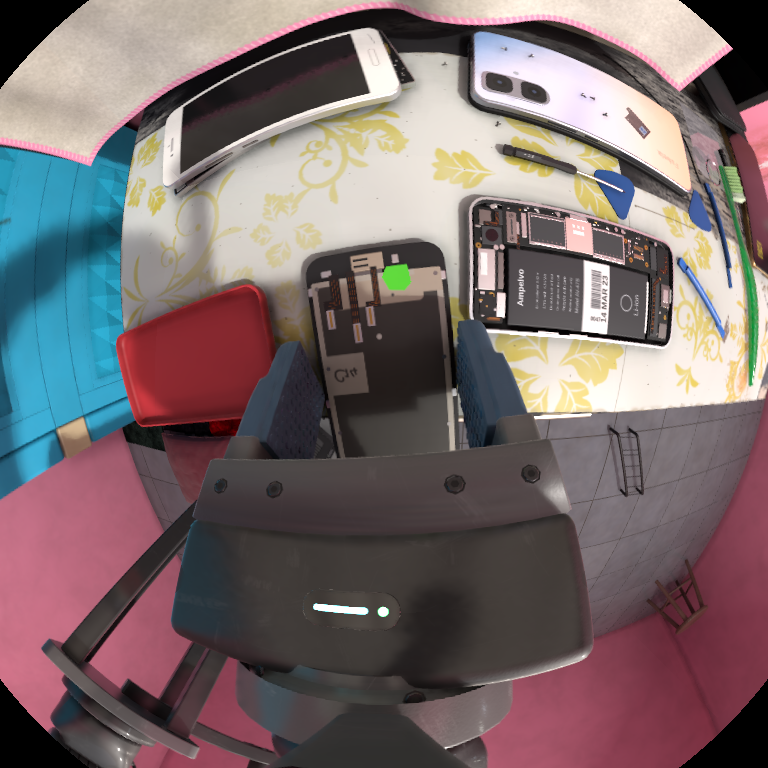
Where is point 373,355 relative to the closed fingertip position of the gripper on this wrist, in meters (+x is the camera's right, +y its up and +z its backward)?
(-0.005, 0.004, -0.006)

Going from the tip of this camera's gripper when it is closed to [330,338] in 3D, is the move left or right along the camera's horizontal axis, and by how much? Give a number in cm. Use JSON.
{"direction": "left", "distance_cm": 2.5}

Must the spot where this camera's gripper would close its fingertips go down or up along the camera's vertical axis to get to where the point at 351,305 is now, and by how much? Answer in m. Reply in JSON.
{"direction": "up", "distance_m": 0.027}

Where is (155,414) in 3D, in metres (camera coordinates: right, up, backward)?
(-0.172, -0.023, -0.172)

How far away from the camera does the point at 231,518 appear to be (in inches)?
2.40

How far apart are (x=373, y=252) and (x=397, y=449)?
98mm

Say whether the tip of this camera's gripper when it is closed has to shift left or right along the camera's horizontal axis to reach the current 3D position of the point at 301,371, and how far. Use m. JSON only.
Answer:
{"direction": "left", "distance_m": 0.034}

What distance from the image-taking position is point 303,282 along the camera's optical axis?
5.47 inches

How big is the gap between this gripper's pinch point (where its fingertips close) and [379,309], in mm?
25

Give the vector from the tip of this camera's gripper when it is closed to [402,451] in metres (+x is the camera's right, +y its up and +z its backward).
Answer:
(0.010, -0.045, -0.018)

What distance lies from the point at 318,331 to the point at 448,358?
63 mm

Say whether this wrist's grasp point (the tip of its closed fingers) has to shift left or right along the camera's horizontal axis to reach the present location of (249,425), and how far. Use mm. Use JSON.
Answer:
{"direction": "left", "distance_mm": 45}

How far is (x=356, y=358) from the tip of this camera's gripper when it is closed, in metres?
0.01

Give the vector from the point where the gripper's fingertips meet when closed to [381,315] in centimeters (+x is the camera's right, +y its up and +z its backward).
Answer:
(-0.1, 2.2, -0.1)

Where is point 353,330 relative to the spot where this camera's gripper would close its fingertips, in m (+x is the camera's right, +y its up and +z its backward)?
(-0.014, 0.015, -0.004)

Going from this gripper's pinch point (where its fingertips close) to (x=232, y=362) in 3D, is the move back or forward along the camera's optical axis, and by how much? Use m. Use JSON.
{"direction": "forward", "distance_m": 0.022}

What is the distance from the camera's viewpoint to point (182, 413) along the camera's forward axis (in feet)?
0.55

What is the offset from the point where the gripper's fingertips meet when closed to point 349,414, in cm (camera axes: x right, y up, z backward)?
(-1.7, -2.5, -1.5)

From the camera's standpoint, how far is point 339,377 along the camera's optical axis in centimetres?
14.1

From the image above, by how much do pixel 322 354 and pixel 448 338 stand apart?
61mm
